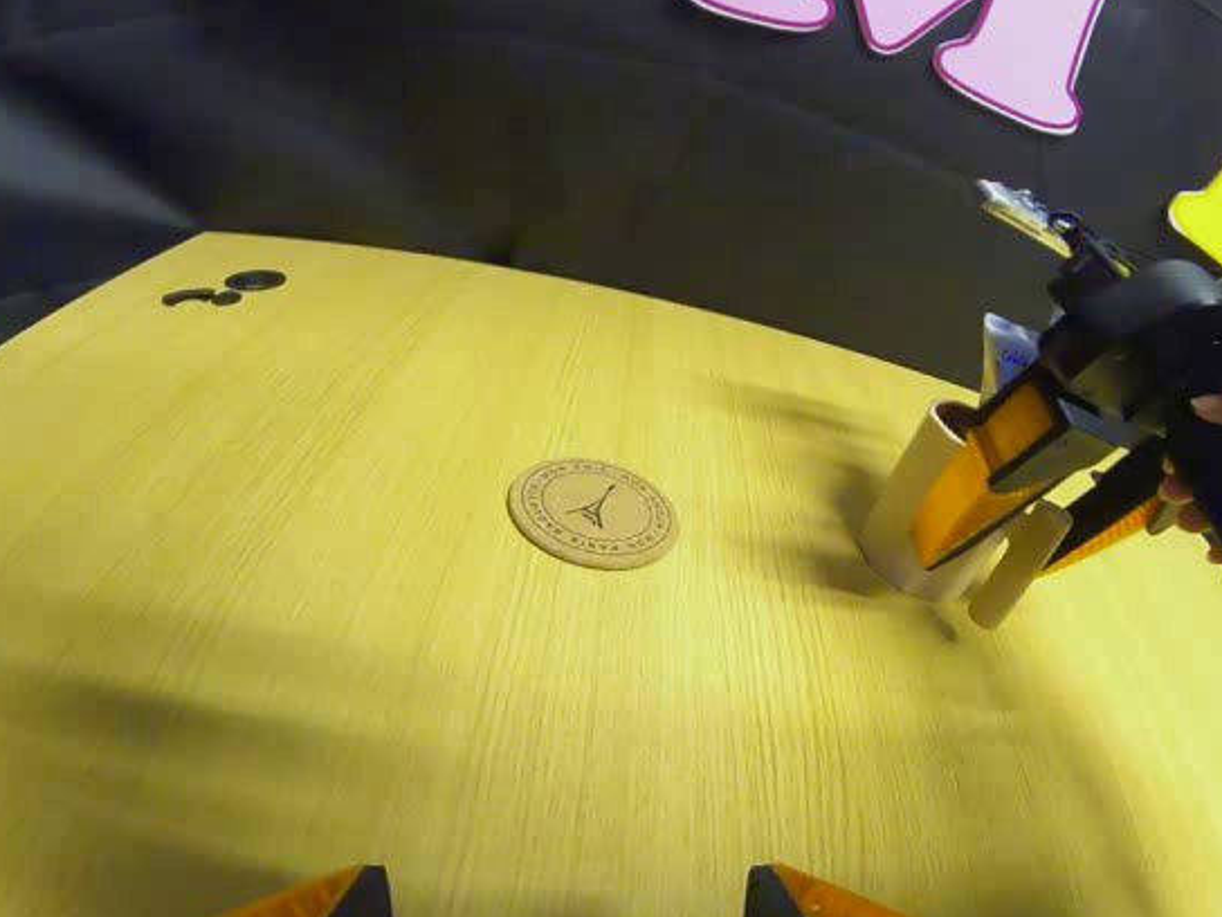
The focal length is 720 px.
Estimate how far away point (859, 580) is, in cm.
38.9
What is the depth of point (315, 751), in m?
0.241
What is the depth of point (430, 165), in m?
0.553
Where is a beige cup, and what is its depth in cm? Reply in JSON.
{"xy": [1016, 545], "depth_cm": 31.5}
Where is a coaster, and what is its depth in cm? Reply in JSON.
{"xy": [596, 518], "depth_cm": 38.4}
